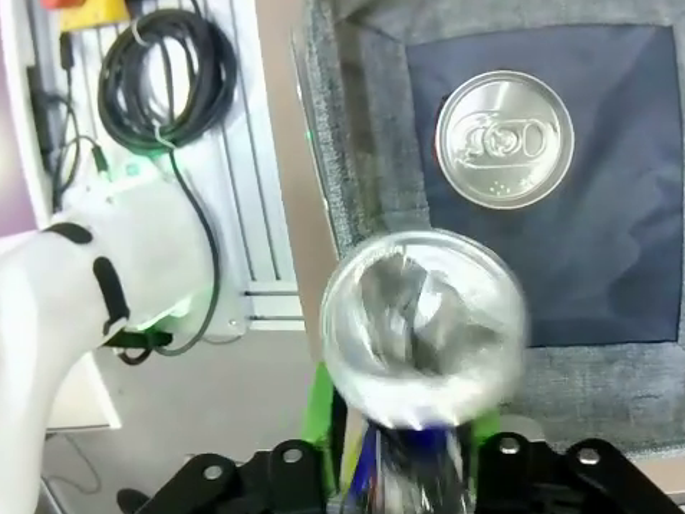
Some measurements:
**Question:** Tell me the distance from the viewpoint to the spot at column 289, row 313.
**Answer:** approximately 0.560m

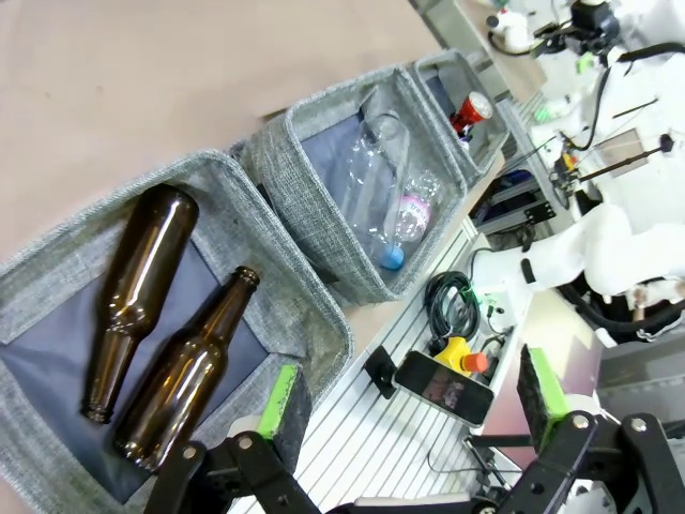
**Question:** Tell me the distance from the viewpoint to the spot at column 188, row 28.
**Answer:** approximately 0.399m

